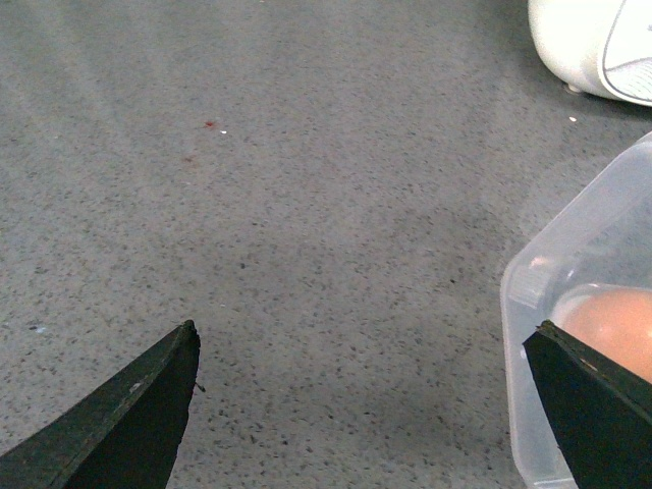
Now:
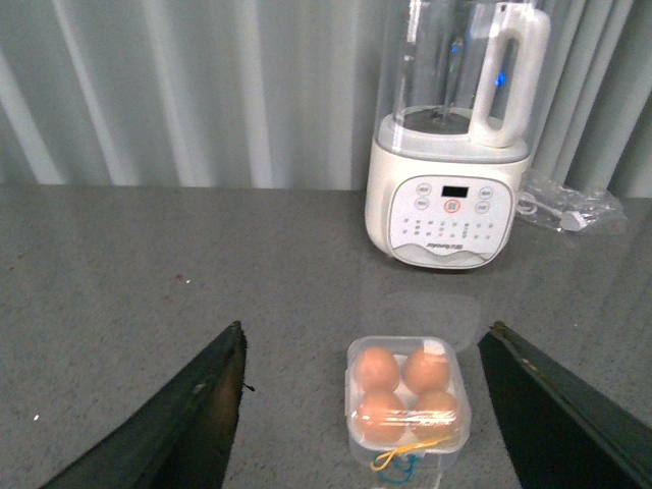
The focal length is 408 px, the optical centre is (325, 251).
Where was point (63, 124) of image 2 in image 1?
out of view
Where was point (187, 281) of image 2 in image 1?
[223, 132]
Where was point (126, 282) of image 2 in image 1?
[129, 133]
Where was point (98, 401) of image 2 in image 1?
[73, 347]
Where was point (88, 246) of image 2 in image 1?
[77, 76]
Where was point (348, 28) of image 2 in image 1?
out of view
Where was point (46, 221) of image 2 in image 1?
[22, 40]
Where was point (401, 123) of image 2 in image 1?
out of view
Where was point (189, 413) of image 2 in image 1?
on the gripper
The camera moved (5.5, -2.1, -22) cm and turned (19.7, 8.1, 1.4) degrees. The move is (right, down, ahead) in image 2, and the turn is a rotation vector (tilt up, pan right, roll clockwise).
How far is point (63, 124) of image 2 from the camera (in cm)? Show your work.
In image 1: out of view, so can't triangulate
Depth by eye: about 74.4 cm
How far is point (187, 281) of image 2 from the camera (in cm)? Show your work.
In image 1: (223, 132)
Lens distortion: small
Without the rotation = (223, 132) rotated by (-19.7, -8.1, -1.4) degrees = (163, 277)
Parallax in x = 163 - 187 = -24 px
Pixels from centre = 163 - 325 = -162 px
Depth = (focal length * move right - pixels from centre * move ahead) / parallax = (408 * 5.5 - (-162) * (-22)) / (-24) = (2244 - 3564) / (-24) = -1320 / (-24) = 55.0 cm
